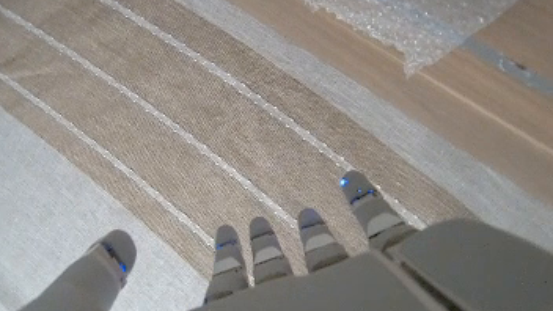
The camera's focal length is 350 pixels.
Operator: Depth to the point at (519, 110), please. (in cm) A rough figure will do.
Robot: I'd say 32 cm.
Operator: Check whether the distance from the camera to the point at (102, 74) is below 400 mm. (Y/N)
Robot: N
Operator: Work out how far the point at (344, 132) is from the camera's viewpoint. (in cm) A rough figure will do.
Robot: The point at (344, 132) sits about 54 cm away.
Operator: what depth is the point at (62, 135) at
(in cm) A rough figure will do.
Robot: Depth: 60 cm.
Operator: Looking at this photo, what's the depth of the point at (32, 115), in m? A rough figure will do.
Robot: Somewhere near 0.61 m.
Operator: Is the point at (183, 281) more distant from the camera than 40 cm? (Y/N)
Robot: Y
